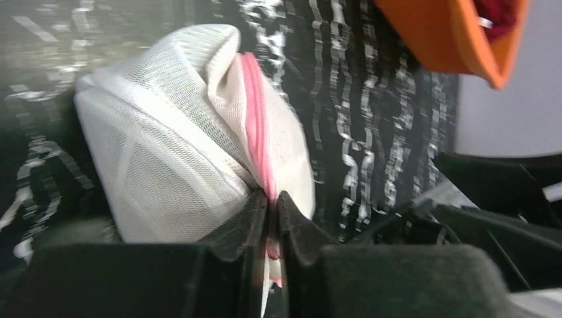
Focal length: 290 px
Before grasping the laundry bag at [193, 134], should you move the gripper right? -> nope
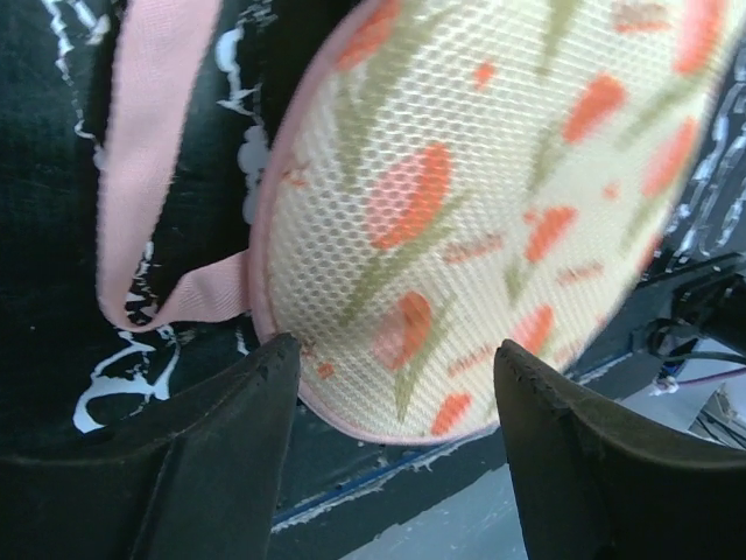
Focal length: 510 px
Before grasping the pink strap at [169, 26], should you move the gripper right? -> nope
